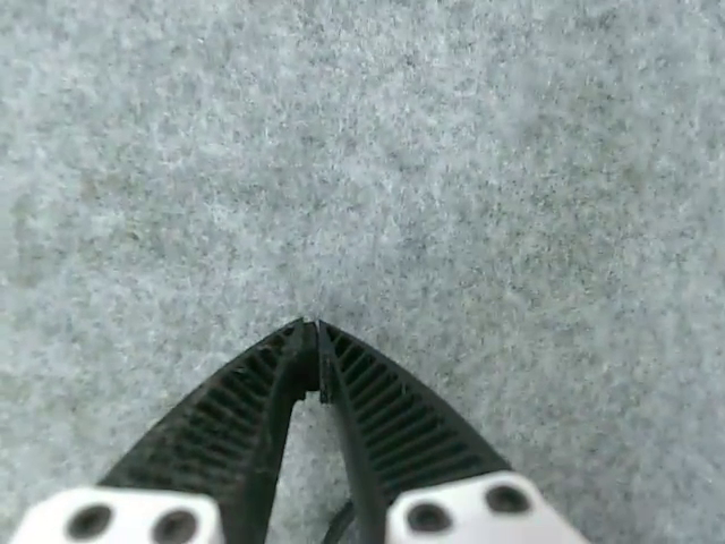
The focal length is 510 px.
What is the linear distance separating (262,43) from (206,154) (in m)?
0.033

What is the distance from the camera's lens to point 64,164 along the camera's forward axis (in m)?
0.130

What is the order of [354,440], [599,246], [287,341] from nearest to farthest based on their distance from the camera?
[354,440]
[287,341]
[599,246]

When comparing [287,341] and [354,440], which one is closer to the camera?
[354,440]

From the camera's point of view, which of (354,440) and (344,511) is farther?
(344,511)

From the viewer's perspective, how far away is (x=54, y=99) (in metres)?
0.131

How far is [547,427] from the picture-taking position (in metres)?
0.134

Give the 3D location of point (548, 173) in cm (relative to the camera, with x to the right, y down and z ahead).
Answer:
(5.1, -2.4, 13.7)

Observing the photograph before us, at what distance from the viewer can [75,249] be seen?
12.9cm

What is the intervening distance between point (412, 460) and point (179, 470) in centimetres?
3.8

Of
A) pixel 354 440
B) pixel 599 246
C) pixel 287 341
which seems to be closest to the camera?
pixel 354 440

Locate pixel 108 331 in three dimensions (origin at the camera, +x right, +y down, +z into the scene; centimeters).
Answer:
(-6.1, 1.7, 12.8)

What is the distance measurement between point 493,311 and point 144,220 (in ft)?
0.303

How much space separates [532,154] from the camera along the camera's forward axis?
0.138 m

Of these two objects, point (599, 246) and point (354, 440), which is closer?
point (354, 440)

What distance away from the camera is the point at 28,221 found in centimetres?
12.9

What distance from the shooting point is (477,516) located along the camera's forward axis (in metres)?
0.073

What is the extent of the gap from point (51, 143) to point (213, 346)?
66 millimetres

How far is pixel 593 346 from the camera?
0.135m

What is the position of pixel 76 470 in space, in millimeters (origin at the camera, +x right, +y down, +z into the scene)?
(-68, 50, 126)

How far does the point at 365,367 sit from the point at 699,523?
0.102 m

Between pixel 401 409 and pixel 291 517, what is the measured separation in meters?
0.053

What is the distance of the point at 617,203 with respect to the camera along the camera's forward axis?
0.138 metres
